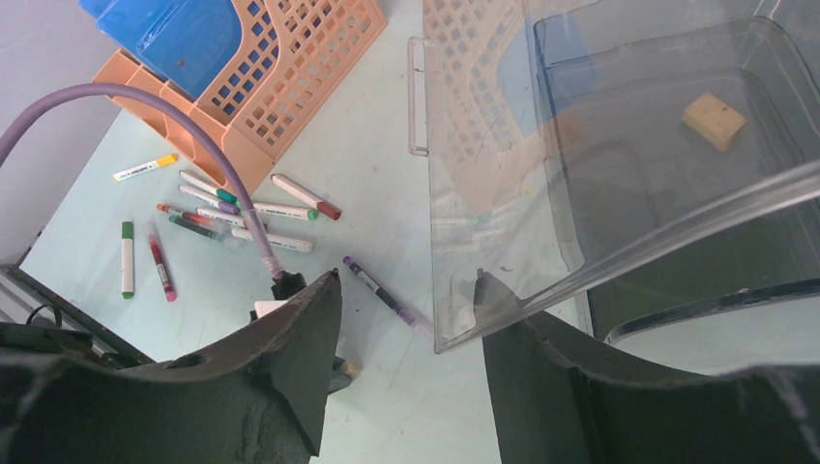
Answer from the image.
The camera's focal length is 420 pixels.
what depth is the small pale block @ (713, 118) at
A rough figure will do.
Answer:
about 28 cm
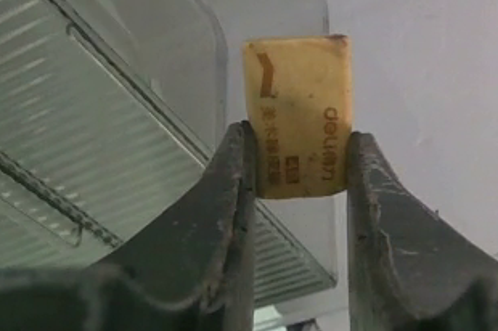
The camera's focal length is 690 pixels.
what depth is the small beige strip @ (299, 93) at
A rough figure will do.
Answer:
about 14 cm
